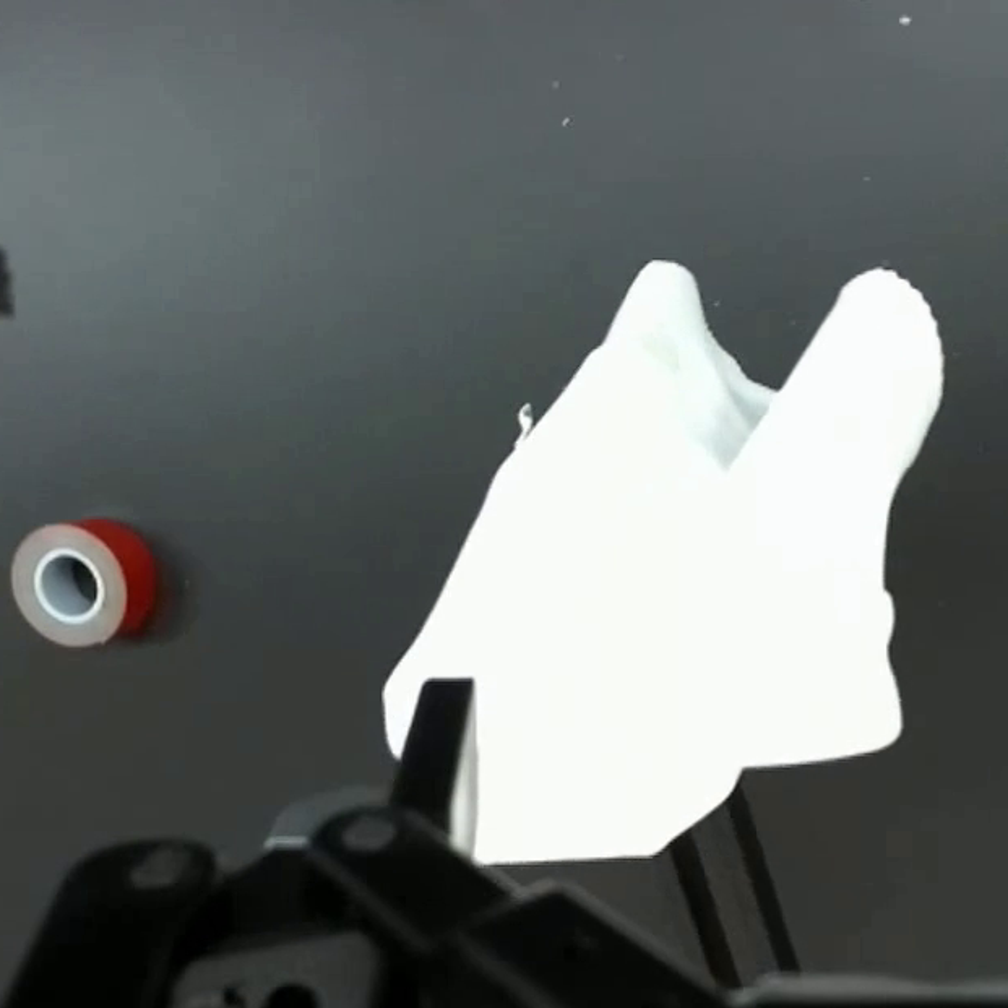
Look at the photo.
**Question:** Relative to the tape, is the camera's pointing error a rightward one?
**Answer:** Yes.

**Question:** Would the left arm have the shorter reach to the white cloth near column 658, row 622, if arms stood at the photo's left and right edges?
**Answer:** No.

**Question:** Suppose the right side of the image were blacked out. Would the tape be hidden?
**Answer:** No.

